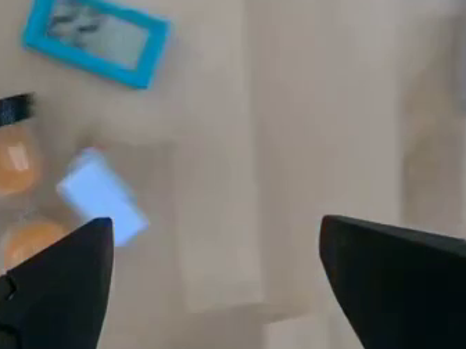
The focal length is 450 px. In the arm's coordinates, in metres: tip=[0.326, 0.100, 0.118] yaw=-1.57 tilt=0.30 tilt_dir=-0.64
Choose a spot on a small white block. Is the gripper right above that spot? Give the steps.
Small white block: at (101, 195)
Spot straight below the gripper: (154, 167)
Error right in the image: about -0.028 m
Error up in the image: about -0.003 m
Image right, in the arm's axes = (cos(yaw), sin(yaw)) = (cos(-1.57), sin(-1.57)) = (0.001, -1.000)
Image up, in the arm's axes = (-sin(yaw), cos(yaw)) = (1.000, 0.001)
Move = error right * image right + error up * image up = -0.028 * (0.001, -1.000) + (-0.003) * (1.000, 0.001) = (-0.003, 0.028) m
Goal = tip + move = (0.326, 0.100) + (-0.003, 0.028) = (0.323, 0.128) m
Distance to move = sqrt((-0.003)^2 + 0.028^2) = 0.028 m
Lined up (within 0.02 m)? 0.028 >= 0.02, so no
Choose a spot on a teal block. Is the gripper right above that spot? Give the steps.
Teal block: at (96, 31)
Spot straight below the gripper: (154, 167)
Error right in the image: about -0.029 m
Error up in the image: about 0.067 m
Image right, in the arm's axes = (cos(yaw), sin(yaw)) = (cos(-1.57), sin(-1.57)) = (0.001, -1.000)
Image up, in the arm's axes = (-sin(yaw), cos(yaw)) = (1.000, 0.001)
Move = error right * image right + error up * image up = -0.029 * (0.001, -1.000) + 0.067 * (1.000, 0.001) = (0.067, 0.029) m
Goal = tip + move = (0.326, 0.100) + (0.067, 0.029) = (0.393, 0.129) m
Distance to move = sqrt(0.067^2 + 0.029^2) = 0.073 m
Lined up (within 0.02 m)? 0.073 >= 0.02, so no
